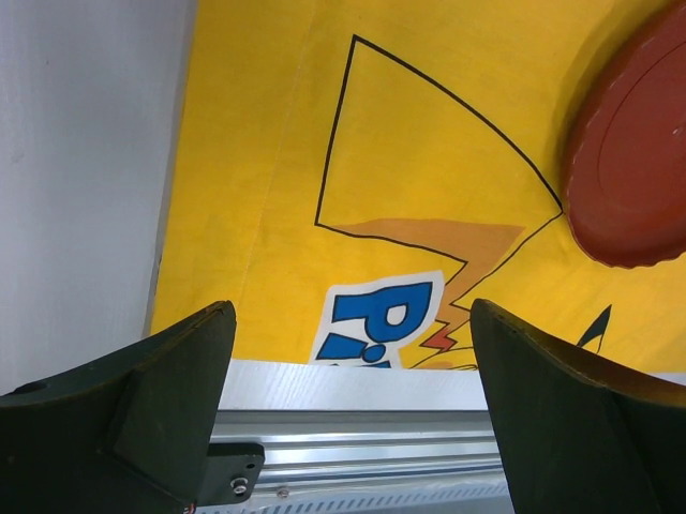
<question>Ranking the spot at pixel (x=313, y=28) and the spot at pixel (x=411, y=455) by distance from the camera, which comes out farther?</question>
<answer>the spot at pixel (x=411, y=455)</answer>
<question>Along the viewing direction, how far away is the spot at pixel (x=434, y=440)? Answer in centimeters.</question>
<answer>roughly 38.8 centimeters</answer>
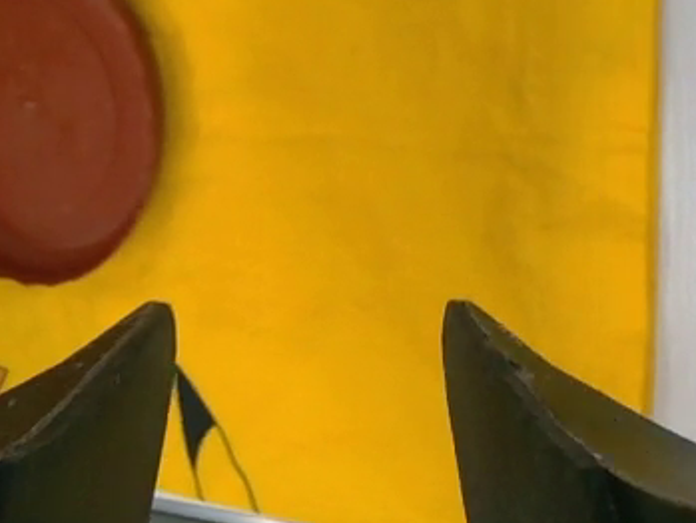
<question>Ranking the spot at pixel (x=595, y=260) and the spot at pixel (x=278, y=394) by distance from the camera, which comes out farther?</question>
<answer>the spot at pixel (x=278, y=394)</answer>
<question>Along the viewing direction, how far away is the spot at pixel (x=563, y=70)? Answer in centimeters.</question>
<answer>roughly 26.8 centimeters</answer>
